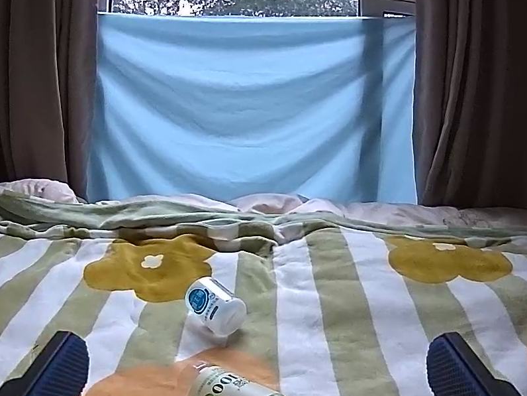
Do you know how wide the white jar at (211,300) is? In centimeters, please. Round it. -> I'd put it at 6 centimeters.
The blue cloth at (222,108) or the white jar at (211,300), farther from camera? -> It would be the blue cloth.
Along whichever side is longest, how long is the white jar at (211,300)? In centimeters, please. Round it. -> around 9 centimeters
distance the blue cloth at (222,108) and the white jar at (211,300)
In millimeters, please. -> It's about 835 millimeters.
